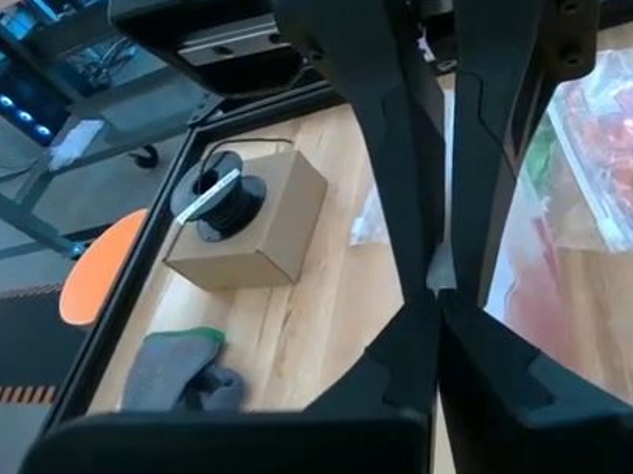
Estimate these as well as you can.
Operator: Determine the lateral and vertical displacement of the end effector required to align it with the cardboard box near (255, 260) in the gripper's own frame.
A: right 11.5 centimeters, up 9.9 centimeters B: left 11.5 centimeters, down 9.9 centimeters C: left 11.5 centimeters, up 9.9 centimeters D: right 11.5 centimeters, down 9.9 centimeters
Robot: B
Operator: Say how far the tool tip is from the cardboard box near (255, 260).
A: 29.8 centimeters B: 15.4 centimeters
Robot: A
